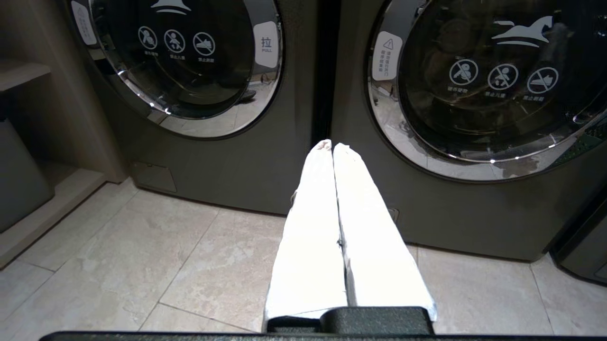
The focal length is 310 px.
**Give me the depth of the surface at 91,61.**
0.824 meters

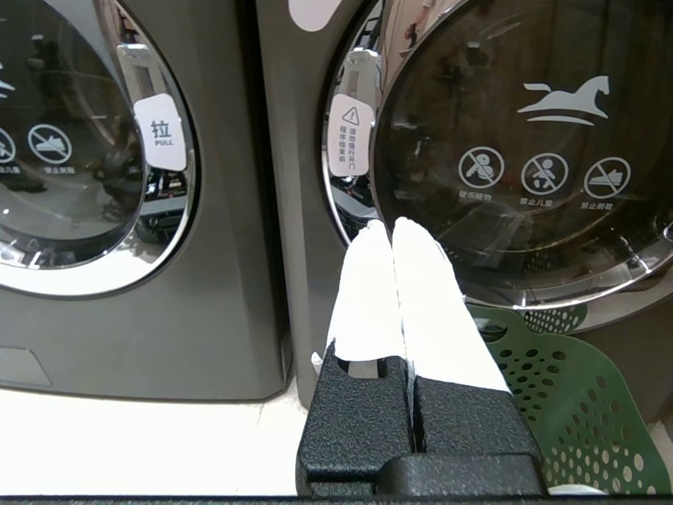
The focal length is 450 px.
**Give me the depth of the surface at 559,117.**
0.495 meters

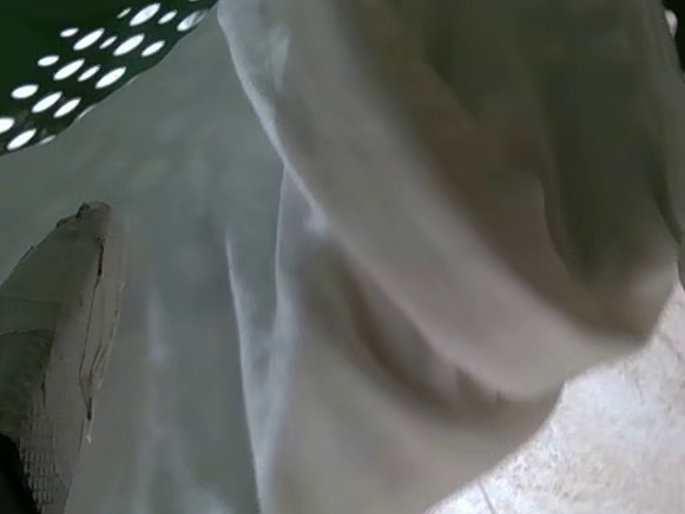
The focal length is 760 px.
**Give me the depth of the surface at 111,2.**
0.421 meters

